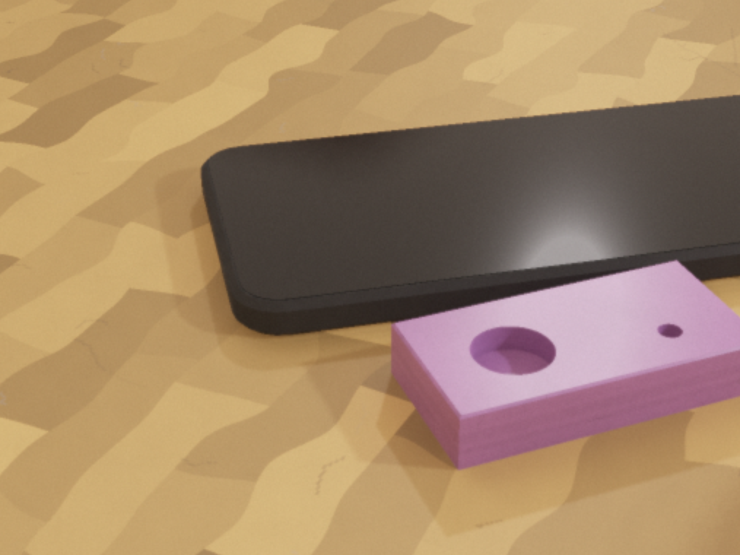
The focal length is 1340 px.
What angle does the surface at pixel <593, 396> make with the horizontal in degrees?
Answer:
90
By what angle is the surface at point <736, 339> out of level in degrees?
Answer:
2
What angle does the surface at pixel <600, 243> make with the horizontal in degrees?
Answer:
0
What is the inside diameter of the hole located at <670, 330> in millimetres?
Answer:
5
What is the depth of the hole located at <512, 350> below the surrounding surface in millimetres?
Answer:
5
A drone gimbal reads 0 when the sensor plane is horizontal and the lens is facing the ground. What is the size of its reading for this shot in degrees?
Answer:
59
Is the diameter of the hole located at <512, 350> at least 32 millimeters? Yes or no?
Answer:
no
